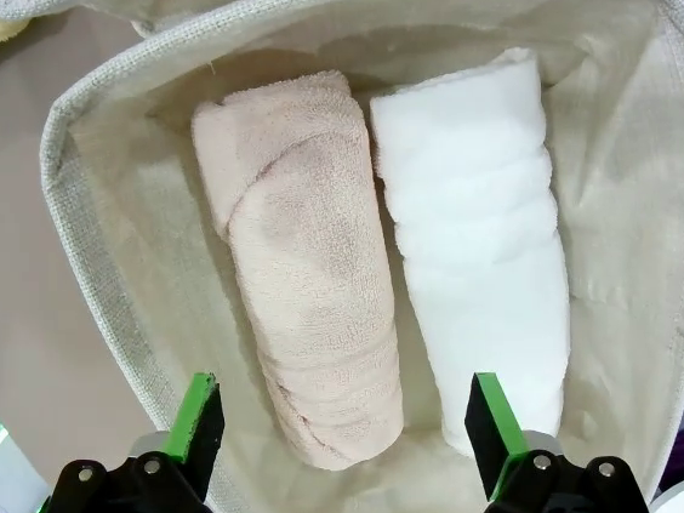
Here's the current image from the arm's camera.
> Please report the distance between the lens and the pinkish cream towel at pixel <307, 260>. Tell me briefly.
About 17.9 cm from the camera.
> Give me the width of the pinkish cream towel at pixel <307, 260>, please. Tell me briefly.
Best guess: 6.8 cm.
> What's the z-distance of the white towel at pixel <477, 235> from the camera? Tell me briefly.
It's about 16.9 cm away.
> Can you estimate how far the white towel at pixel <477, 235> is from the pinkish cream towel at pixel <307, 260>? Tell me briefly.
Looks like 6.9 cm.
